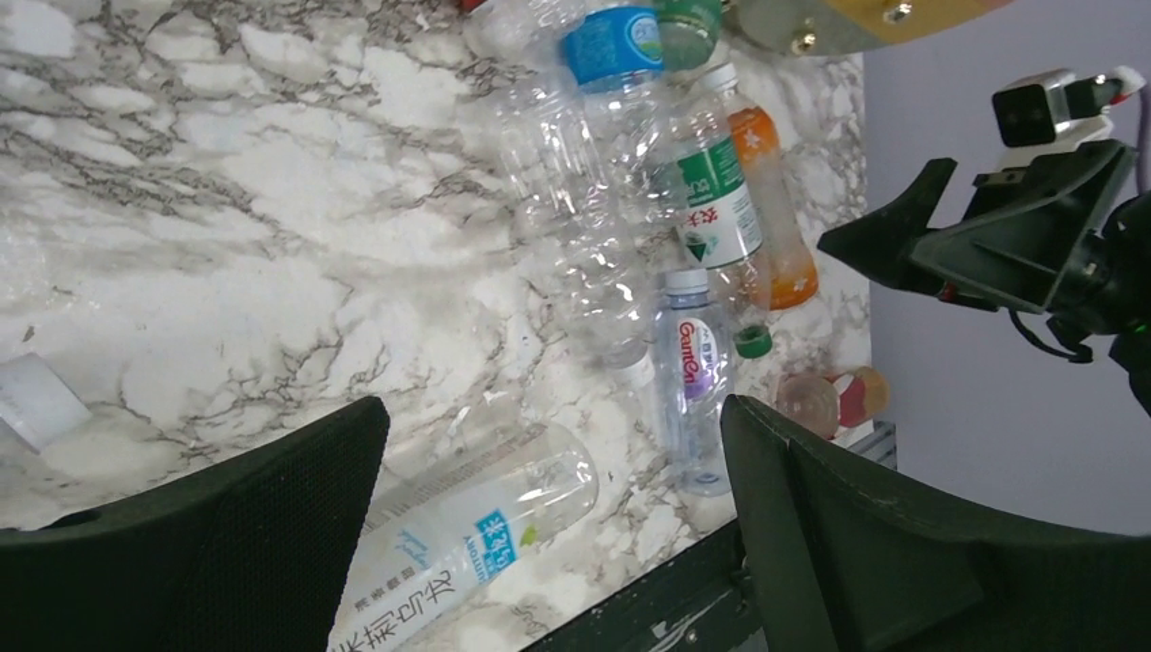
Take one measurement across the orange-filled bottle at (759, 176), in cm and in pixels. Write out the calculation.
Actual span ≈ 21.5 cm
Opposite edges: (724, 66), (800, 304)
Span in pixels = sqrt((800 - 724)^2 + (304 - 66)^2) = 250 px
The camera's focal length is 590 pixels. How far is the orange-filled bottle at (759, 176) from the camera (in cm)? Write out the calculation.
Distance = focal length * actual span / span in pixels = 590 * 21.5 / 250 = 50.7 cm
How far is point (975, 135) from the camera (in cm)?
73.1
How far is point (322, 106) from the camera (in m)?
0.30
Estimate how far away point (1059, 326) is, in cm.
42.0
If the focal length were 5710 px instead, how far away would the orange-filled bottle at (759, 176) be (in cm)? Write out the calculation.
Distance = focal length * actual span / span in pixels = 5710 * 21.5 / 250 = 491.1 cm
